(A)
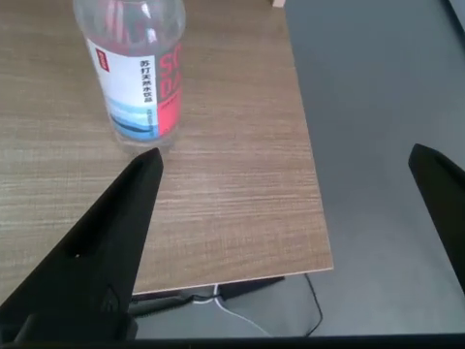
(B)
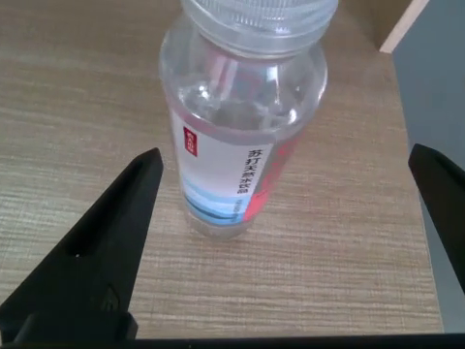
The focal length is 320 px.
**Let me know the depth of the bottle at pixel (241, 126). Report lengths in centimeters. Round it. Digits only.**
11

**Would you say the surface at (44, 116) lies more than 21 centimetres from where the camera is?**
yes

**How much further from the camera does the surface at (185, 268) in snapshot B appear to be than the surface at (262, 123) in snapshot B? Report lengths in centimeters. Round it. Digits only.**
12

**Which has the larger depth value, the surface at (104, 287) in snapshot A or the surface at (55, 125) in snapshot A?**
surface at (55, 125) in snapshot A

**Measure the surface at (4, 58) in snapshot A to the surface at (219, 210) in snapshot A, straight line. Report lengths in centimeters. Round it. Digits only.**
26

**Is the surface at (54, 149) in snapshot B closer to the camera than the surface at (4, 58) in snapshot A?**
yes

